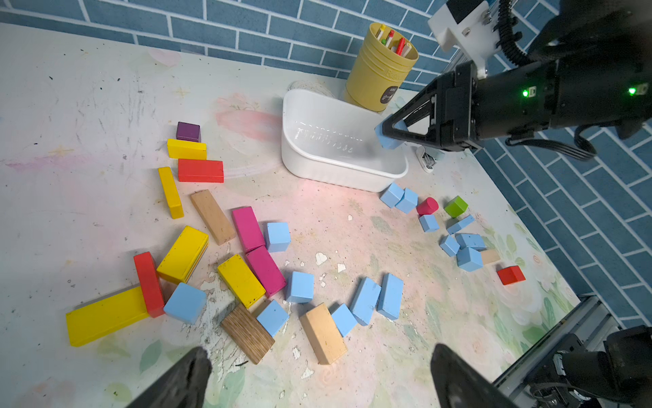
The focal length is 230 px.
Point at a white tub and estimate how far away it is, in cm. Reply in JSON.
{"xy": [338, 169], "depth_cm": 38.0}
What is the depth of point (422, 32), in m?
0.628
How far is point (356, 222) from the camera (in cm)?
40.5
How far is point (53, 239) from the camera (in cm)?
24.4
